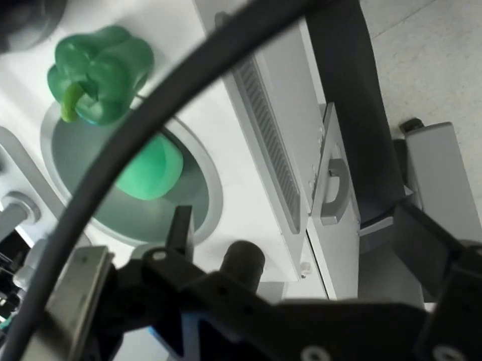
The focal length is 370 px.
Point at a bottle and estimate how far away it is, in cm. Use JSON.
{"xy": [243, 263], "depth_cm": 29.2}
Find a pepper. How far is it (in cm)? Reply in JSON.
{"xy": [108, 69], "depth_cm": 19.5}
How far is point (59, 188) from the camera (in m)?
0.336
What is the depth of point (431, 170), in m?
0.465
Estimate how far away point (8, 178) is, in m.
0.331
